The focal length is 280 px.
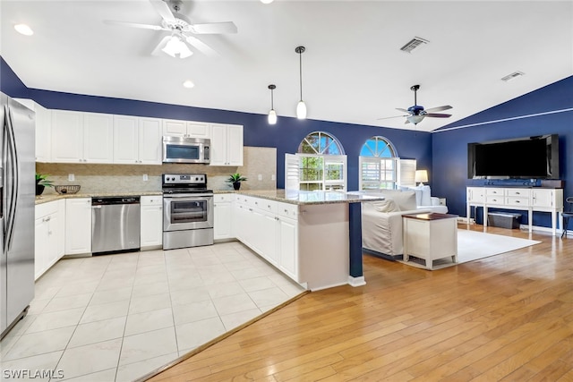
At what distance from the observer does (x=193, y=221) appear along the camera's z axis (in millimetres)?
4609

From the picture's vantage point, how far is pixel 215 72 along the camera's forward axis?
425cm

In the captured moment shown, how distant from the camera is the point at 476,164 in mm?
6887

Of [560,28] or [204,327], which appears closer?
[204,327]

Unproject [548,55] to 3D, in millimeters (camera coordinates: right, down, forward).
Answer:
(4369, -2271, 4652)

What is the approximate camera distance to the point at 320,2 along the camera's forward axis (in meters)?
2.98

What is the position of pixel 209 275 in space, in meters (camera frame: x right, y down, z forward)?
(-0.92, 1.00, 3.32)

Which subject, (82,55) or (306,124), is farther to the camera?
(306,124)

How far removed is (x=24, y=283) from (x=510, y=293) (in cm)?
438

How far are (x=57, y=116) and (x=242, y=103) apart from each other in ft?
9.39

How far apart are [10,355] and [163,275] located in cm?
154

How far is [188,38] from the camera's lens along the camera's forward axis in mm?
2861

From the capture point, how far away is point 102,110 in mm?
4652

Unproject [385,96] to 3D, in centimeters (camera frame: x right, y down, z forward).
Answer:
(197, -189, 556)

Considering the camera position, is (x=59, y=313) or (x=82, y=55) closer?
(x=59, y=313)

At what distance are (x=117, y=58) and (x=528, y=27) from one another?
560cm

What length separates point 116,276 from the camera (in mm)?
3273

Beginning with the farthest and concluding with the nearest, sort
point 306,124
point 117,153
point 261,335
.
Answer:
point 306,124
point 117,153
point 261,335

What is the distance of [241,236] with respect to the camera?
4602mm

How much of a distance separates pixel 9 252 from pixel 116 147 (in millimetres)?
2790

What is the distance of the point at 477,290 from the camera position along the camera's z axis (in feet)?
9.46

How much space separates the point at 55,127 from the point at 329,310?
4.54m

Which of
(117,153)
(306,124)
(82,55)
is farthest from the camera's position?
(306,124)
